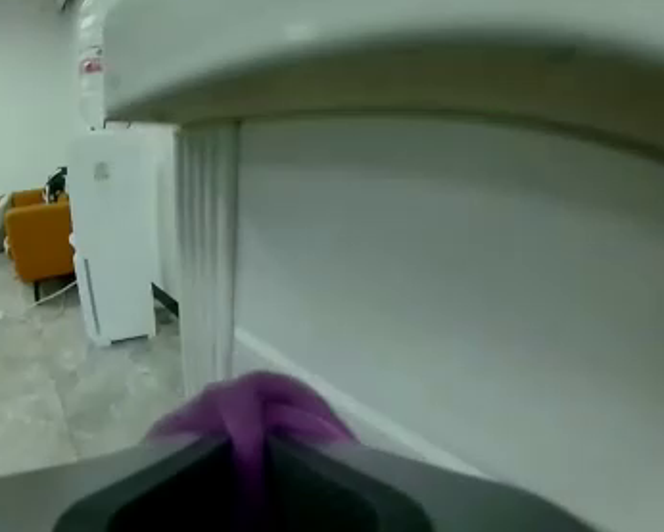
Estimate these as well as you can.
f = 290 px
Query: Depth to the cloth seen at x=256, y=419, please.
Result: It's roughly 96 mm from the lens.
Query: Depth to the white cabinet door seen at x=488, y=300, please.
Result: It's roughly 65 mm from the lens.
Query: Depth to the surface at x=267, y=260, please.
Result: It's roughly 102 mm from the lens.
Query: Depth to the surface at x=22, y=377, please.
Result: It's roughly 581 mm from the lens.
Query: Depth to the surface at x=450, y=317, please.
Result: It's roughly 71 mm from the lens.
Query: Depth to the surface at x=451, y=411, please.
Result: It's roughly 74 mm from the lens.
